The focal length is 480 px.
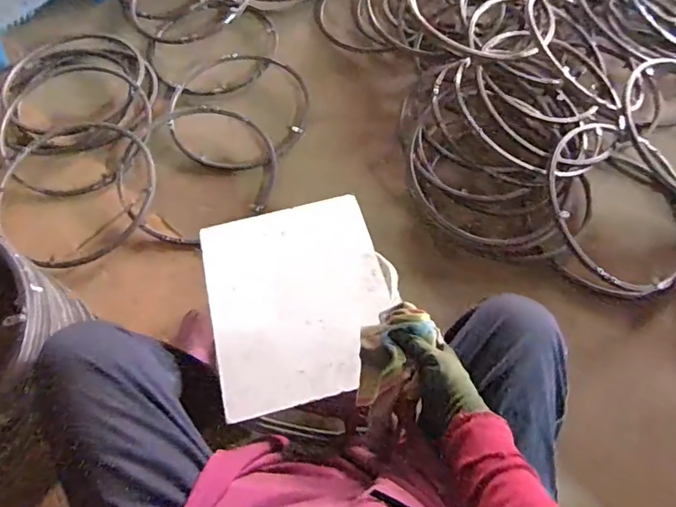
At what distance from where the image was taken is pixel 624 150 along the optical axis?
119.5cm

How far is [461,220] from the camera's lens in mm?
1170

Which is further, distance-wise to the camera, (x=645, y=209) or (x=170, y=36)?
(x=170, y=36)

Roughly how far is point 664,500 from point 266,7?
159.3cm

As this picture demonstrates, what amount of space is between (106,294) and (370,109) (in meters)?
0.817

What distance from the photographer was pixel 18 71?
1354 mm

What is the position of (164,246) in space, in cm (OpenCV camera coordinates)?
(-40.7, -2.2, 112.8)

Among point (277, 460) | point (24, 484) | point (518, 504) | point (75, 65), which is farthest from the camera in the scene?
point (75, 65)

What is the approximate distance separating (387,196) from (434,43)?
0.528 metres

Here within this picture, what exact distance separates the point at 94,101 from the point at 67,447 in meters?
1.134

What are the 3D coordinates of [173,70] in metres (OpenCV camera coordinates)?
(-0.488, -0.548, 1.378)

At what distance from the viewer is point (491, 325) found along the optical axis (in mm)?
614

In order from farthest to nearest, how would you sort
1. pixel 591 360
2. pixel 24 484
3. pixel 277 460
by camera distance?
pixel 591 360, pixel 277 460, pixel 24 484

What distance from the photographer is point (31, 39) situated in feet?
4.551

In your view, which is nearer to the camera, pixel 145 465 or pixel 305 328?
pixel 145 465

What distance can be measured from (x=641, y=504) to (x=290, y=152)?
1.032 meters

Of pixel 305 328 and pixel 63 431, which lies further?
pixel 305 328

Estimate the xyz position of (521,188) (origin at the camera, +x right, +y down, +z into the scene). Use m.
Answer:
(0.421, -0.154, 1.105)

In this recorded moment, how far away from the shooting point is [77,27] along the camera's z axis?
141.8cm

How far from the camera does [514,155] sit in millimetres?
1103

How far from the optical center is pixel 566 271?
108.3 cm

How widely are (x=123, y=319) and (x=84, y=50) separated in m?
0.882

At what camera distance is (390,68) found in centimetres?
136.4
